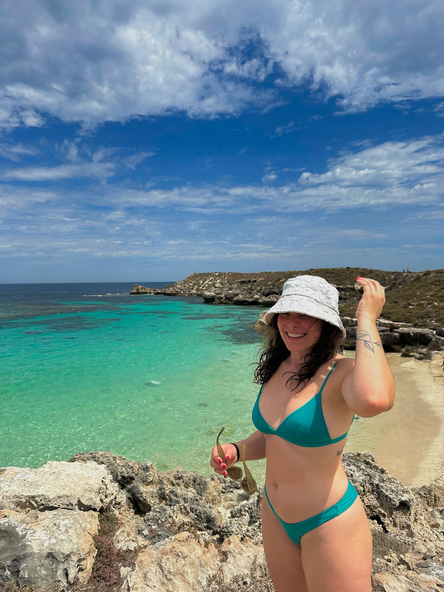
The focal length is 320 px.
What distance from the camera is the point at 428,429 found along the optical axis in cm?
784

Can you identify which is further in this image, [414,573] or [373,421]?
[373,421]

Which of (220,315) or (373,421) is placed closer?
(373,421)

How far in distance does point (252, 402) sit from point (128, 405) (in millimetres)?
4006

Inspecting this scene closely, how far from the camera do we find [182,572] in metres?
2.48

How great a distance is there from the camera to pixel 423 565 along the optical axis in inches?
98.7

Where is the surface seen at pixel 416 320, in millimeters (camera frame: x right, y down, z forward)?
(11697, 1452, 19125)

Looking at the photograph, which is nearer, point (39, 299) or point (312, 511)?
point (312, 511)

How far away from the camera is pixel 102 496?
3.75 m

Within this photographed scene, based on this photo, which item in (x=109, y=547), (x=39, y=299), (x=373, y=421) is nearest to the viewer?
(x=109, y=547)

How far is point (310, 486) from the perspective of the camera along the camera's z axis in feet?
5.09

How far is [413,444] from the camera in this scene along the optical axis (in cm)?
712

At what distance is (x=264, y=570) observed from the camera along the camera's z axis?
255 cm

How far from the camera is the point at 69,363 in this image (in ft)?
49.4

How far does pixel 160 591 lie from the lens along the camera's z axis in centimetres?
232

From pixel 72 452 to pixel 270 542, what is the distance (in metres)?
7.01

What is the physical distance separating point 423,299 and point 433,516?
81.0ft

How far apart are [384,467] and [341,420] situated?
6.12 metres

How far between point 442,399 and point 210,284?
63.7 metres

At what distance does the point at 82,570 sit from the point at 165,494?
1674 millimetres

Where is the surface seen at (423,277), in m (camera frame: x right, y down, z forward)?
(19.98, -1.79, 31.45)

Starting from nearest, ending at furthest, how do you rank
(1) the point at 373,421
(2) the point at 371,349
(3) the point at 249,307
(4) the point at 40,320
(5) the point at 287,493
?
(2) the point at 371,349 → (5) the point at 287,493 → (1) the point at 373,421 → (4) the point at 40,320 → (3) the point at 249,307

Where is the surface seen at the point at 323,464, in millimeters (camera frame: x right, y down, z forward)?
(487, 808, 1524)
